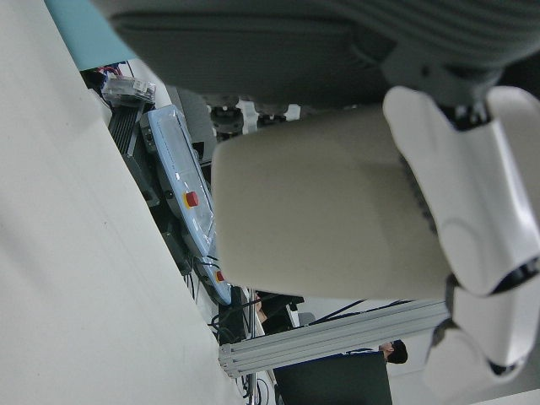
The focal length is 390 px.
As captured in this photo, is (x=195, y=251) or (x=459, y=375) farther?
(x=195, y=251)

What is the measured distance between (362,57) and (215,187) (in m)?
0.058

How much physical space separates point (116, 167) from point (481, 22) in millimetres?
522

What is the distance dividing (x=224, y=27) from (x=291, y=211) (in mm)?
51

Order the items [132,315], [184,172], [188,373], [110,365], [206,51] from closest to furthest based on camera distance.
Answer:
[206,51]
[110,365]
[132,315]
[188,373]
[184,172]

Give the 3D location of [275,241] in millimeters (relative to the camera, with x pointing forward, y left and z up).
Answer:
(113, -1, -12)

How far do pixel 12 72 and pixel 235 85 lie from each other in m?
0.369

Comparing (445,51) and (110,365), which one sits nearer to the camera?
(445,51)

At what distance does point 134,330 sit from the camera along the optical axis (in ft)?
1.528

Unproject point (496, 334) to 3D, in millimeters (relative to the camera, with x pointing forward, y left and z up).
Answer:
(84, -48, -29)

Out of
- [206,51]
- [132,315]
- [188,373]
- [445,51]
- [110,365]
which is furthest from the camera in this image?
[188,373]

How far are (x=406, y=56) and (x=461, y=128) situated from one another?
17 mm

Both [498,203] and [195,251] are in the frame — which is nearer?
[498,203]

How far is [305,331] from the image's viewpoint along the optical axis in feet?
2.402

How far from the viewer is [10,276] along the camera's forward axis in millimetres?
302

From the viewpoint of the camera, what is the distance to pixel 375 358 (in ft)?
3.528

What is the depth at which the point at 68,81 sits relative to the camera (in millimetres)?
461

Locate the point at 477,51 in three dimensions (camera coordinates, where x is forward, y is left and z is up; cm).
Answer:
(6.3, -3.4, 2.4)

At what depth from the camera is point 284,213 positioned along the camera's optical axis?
0.110 m

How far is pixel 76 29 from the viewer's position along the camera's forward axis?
478 mm

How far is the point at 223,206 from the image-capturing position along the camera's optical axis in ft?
0.388

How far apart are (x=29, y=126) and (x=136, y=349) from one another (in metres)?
0.269

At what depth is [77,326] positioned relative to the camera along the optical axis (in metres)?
0.364
